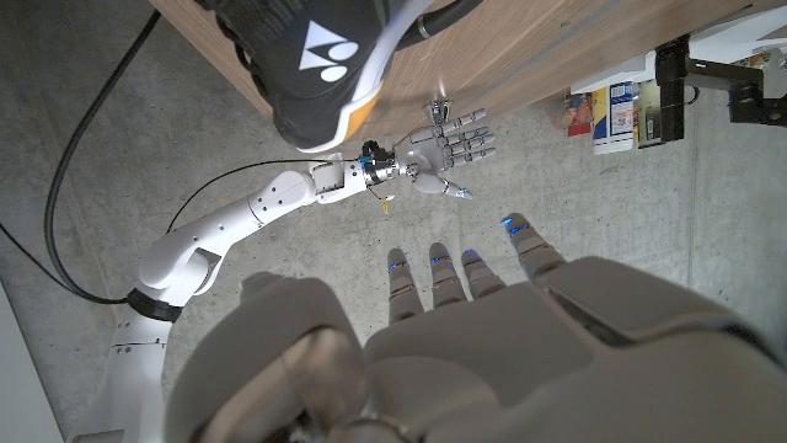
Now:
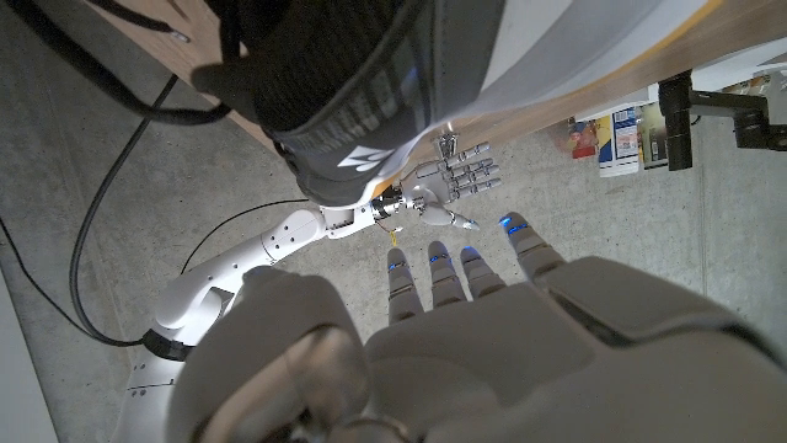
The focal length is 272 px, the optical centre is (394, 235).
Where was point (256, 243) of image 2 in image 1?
[243, 205]
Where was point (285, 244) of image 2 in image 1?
[273, 206]
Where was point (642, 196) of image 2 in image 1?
[635, 176]
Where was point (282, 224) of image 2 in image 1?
[269, 185]
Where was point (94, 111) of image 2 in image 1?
[71, 68]
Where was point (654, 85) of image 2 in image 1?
[652, 53]
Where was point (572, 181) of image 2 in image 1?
[566, 159]
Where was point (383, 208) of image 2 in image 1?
[375, 173]
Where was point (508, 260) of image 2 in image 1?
[499, 237]
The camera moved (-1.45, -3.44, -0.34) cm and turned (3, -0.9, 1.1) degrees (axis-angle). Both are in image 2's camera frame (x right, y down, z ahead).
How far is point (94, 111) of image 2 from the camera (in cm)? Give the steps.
Match in image 1: (71, 68)
Lens distortion: small, but non-square pixels can throw off triangulation
Depth ≈ 79.2 cm
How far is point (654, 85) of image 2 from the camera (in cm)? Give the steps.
Match in image 1: (652, 53)
Lens distortion: small, but non-square pixels can throw off triangulation
Depth ≈ 55.1 cm
